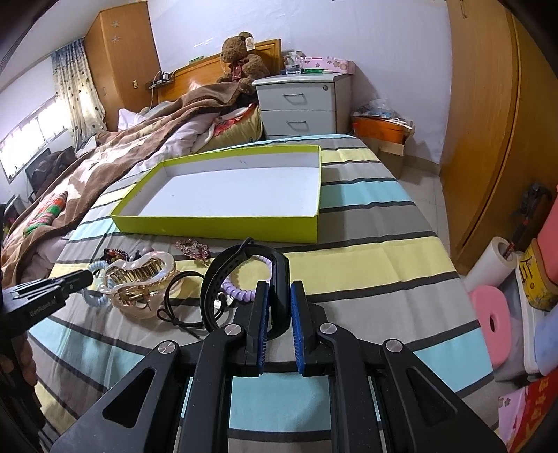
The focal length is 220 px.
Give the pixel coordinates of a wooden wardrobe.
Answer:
(488, 139)

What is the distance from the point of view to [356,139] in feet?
1.17

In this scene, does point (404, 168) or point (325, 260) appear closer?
point (325, 260)

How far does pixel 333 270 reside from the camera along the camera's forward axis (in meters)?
0.17

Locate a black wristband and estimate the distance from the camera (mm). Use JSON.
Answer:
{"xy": [243, 258], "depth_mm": 135}

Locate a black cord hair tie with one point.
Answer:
(178,296)

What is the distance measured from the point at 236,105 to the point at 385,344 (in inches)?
47.83

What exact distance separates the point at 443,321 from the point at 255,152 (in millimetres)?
304

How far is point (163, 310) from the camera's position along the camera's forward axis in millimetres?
161

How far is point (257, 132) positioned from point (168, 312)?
1040mm

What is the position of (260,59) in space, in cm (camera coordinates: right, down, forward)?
(-9.6, -97.6, 90.0)

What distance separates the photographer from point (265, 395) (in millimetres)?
111

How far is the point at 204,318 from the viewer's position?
0.381 ft

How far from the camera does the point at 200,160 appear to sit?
0.32m

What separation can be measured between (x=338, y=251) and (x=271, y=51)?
1.42m

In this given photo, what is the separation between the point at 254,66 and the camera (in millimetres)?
894

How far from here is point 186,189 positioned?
0.984 ft

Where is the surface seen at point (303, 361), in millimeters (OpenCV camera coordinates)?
(9, 45, 65)

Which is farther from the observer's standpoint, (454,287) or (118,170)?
(118,170)

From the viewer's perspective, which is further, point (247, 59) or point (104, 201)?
point (247, 59)
